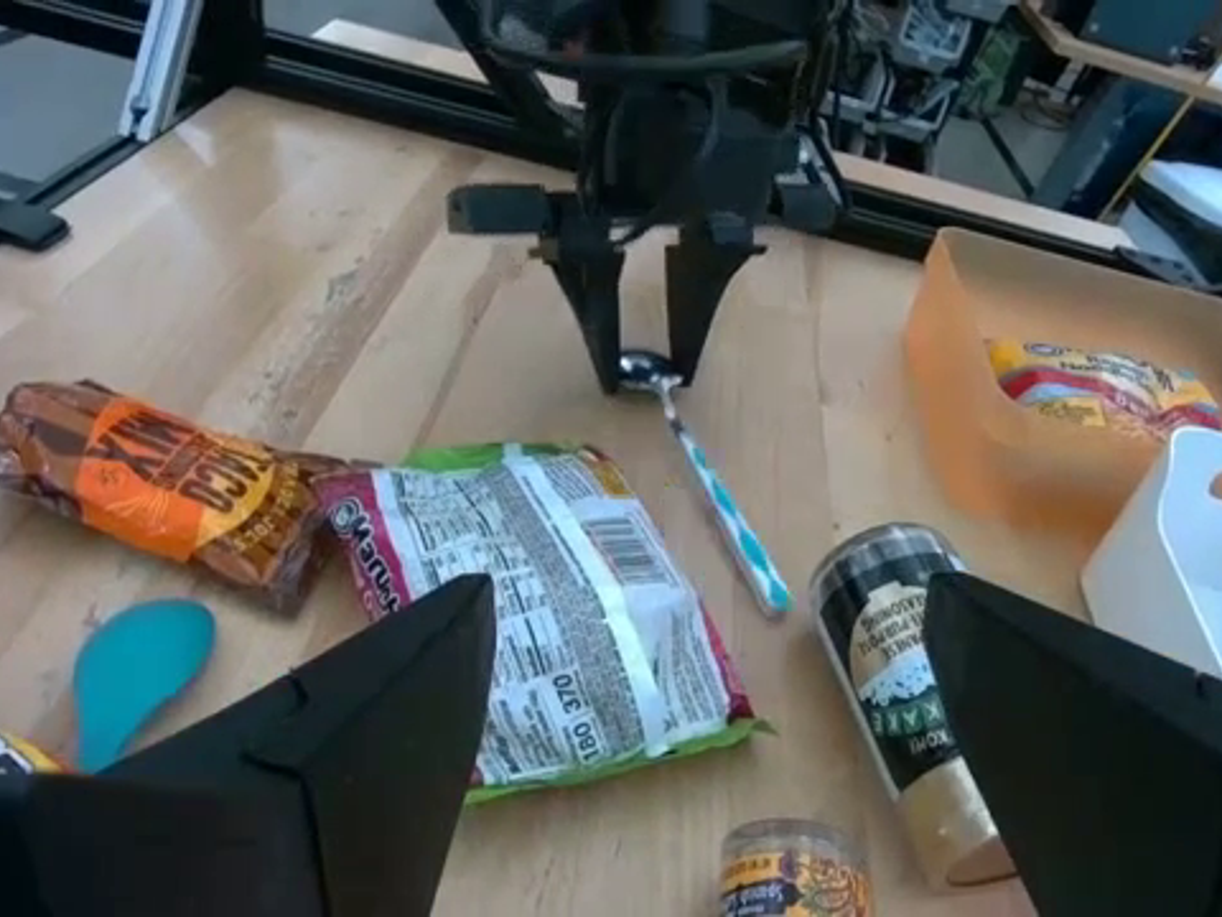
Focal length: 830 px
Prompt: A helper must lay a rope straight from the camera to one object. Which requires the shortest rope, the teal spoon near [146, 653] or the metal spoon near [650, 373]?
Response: The teal spoon

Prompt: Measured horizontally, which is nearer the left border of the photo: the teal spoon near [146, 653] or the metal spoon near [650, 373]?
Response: The teal spoon

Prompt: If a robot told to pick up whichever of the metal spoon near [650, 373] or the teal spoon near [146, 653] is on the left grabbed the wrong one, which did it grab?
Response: The metal spoon

